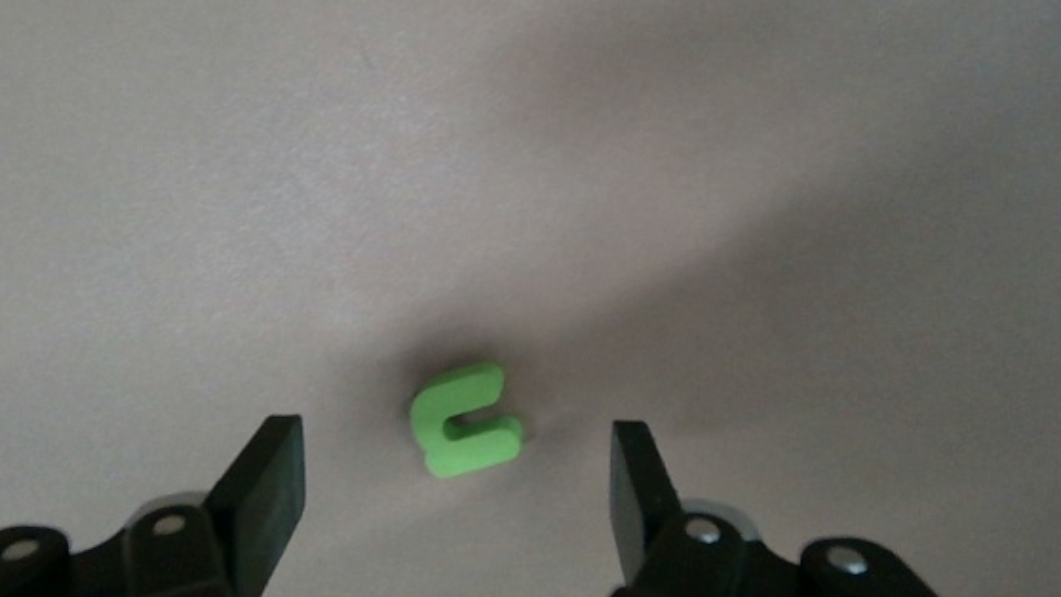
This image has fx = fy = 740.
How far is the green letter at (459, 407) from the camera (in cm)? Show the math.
True size: about 2.5 cm
Edges: (447, 372), (481, 467)
Apparent size = sqrt((481 - 447)^2 + (467 - 372)^2) = 101 px
Depth = focal length * true size / apparent size = 740 * 2.5 / 101 = 18.3 cm
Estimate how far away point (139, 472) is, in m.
0.197
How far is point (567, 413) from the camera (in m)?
0.181
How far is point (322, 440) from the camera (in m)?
0.190
